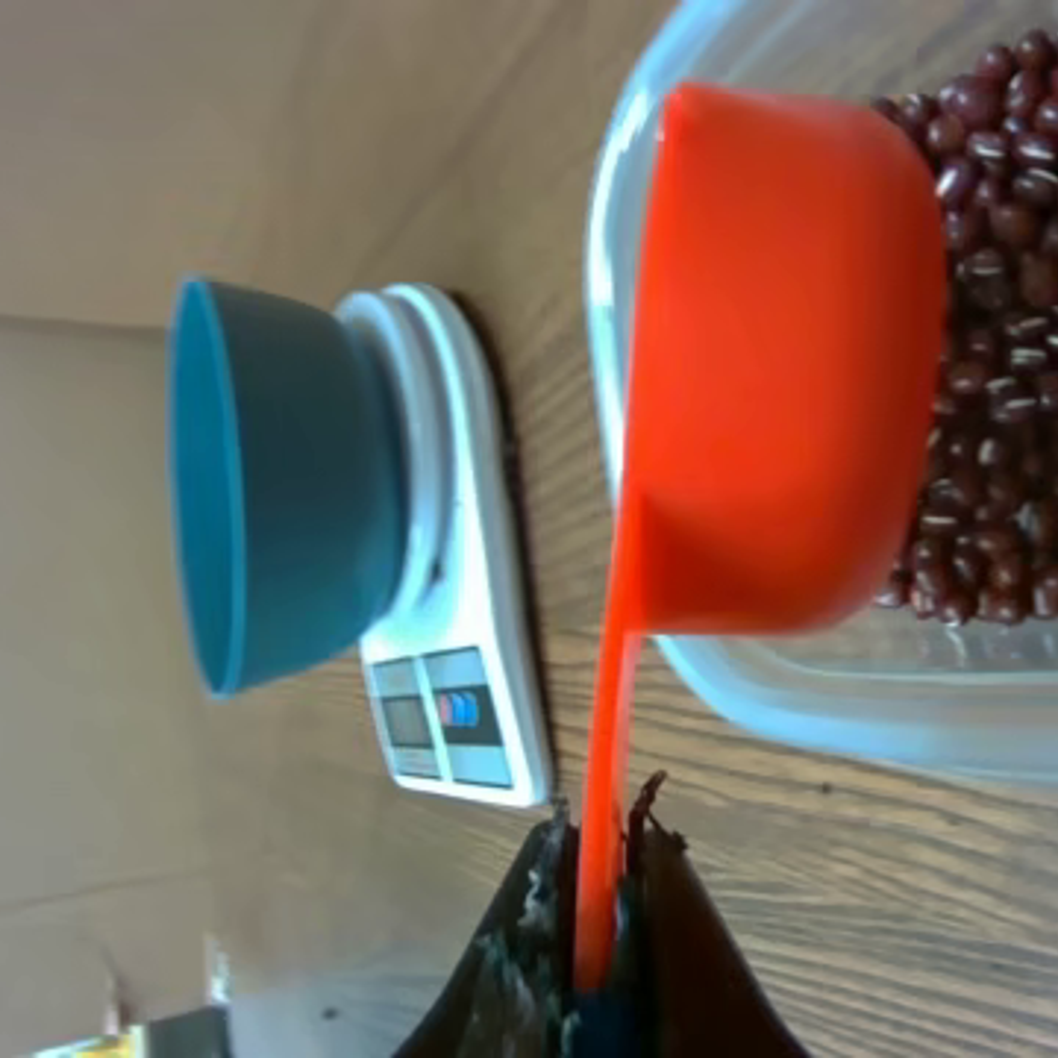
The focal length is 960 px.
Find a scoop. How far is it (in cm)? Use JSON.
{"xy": [794, 260], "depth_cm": 9.2}
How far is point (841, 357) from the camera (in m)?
0.09
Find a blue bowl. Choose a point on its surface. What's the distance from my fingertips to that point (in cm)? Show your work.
Where the fingertips would meet: at (624, 874), depth ≈ 9.5 cm
Blue bowl: at (286, 415), depth ≈ 32.2 cm
Forward = object depth − fingertip depth = 32.2 − 9.5 = 22.7 cm
Right of the fingertips ≈ -11.5 cm
Down from the fingertips ≈ -7.1 cm
Straight-line distance = √(forward² + right² + down²) = √(22.7² + (-11.5)² + (-7.1)²) = 26.4 cm
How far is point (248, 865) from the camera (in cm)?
88.8
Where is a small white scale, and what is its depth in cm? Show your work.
Pixel: (448, 662)
Edge pixels: (397, 285), (467, 797)
Span in pixels = √((467 − 397)² + (797 − 285)²) = 517 px
Physical span ≈ 21.3 cm
Distance = focal length × physical span ÷ span in pixels = 960 × 21.3 ÷ 517 = 39.6 cm
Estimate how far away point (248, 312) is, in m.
0.34
